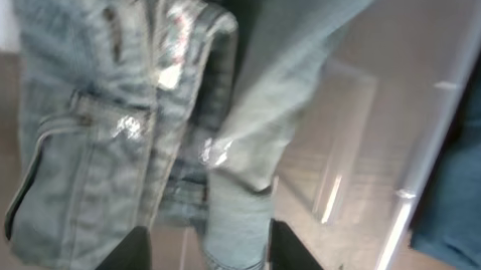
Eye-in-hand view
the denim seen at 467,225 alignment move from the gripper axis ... Right by 232 mm / down by 123 mm.
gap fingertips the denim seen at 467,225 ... 301 mm.
